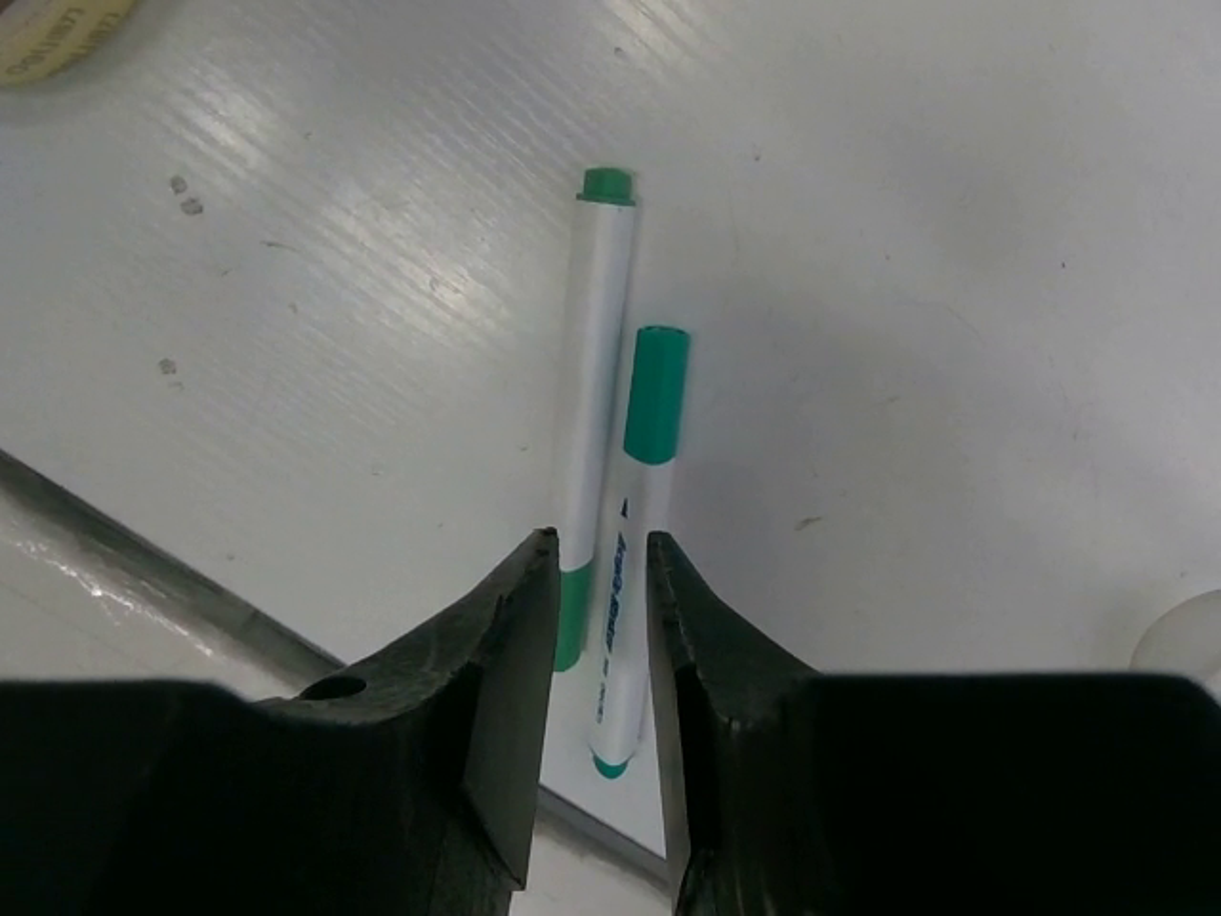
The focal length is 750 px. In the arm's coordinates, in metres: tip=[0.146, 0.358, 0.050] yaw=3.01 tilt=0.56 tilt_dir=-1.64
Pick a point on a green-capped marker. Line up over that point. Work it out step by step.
Green-capped marker: pixel (640, 497)
Spot straight below the gripper: (612, 483)
Offset right in the picture ≈ 0.007 m
Offset up in the picture ≈ -0.002 m
Picture right, in the arm's axes = (cos(yaw), sin(yaw)) = (cos(3.01), sin(3.01)) = (-0.991, 0.131)
Picture up, in the arm's axes = (-sin(yaw), cos(yaw)) = (-0.131, -0.991)
Move = offset right * picture right + offset up * picture up = 0.007 * (-0.991, 0.131) + (-0.002) * (-0.131, -0.991) = (-0.007, 0.003) m
New position = tip + move = (0.146, 0.358) + (-0.007, 0.003) = (0.139, 0.361) m
Length of the move = sqrt((-0.007)^2 + 0.003^2) = 0.008 m
Lined up already (within 0.02 m)? 0.008 < 0.02, so yes
